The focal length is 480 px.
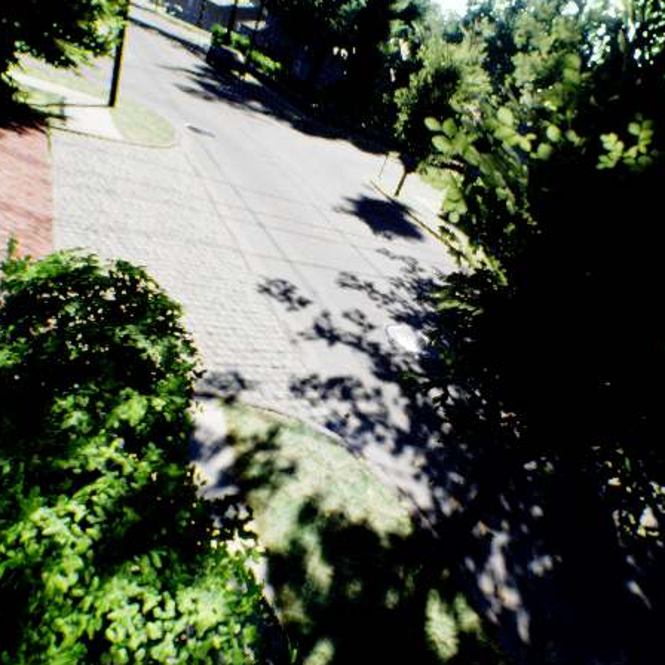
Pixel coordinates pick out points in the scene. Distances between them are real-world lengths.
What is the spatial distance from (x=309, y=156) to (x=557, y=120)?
20.3 meters

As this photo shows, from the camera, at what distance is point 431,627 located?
167 inches

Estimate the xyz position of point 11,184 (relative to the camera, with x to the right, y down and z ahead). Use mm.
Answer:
(-5576, -2577, 8723)

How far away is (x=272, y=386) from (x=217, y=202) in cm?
711

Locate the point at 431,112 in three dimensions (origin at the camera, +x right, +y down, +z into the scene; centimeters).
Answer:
(391, -857, 1844)

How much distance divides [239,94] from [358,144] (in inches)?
326

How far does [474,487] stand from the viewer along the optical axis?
6.27 metres

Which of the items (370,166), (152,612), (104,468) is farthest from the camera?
(370,166)

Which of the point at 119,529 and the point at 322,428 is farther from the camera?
the point at 322,428

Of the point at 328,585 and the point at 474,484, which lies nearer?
the point at 328,585

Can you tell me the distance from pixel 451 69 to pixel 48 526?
20652mm

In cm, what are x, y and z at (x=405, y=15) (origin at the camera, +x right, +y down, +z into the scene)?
(587, -2472, 3724)

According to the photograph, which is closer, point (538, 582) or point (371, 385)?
point (538, 582)

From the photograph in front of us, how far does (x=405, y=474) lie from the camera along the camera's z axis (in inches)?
236

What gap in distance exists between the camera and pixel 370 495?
5.35 m

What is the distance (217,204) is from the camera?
12.0 metres

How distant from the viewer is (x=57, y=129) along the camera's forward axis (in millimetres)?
12353

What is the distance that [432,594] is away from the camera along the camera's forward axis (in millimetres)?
4536

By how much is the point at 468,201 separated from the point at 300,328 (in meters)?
4.97

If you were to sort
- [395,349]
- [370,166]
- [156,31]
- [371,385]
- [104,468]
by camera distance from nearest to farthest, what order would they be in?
[104,468] < [371,385] < [395,349] < [370,166] < [156,31]

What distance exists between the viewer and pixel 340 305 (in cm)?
963

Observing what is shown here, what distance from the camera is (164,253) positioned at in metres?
8.68

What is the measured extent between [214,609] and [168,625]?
38cm
